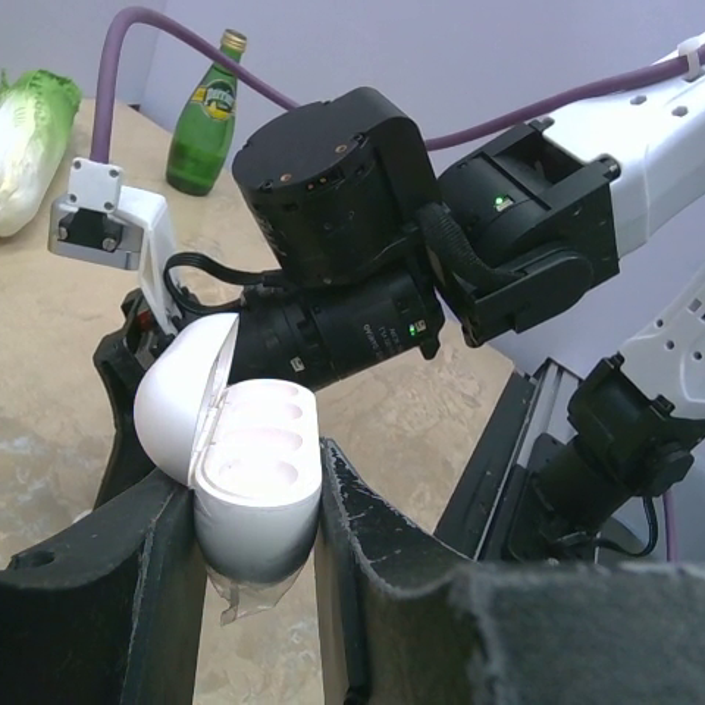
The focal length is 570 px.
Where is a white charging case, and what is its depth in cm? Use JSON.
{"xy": [241, 441], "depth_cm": 11.7}
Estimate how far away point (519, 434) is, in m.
0.594
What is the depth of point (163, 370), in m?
0.119
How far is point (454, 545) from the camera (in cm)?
42.8
